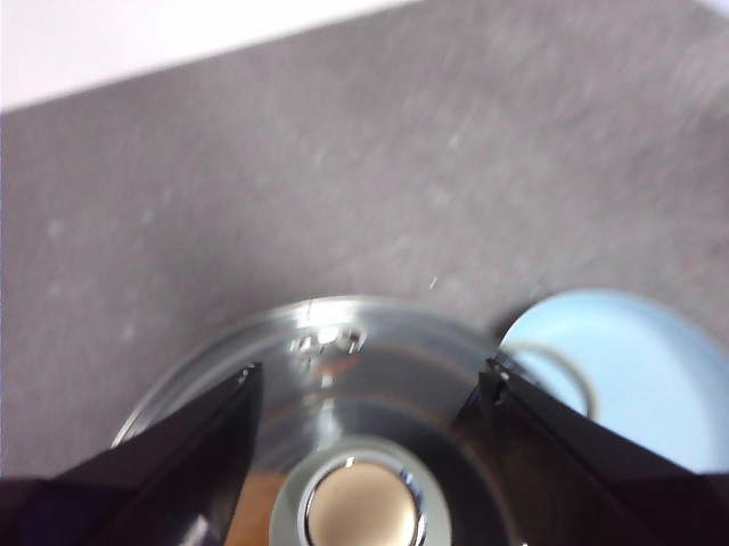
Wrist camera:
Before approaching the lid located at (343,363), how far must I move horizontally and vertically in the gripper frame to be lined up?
0.017 metres left, then 0.085 metres down
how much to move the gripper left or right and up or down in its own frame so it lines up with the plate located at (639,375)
0.218 metres right, then 0.156 metres down
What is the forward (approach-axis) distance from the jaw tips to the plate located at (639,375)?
0.255 metres
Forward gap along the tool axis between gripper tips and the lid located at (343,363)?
0.153 metres
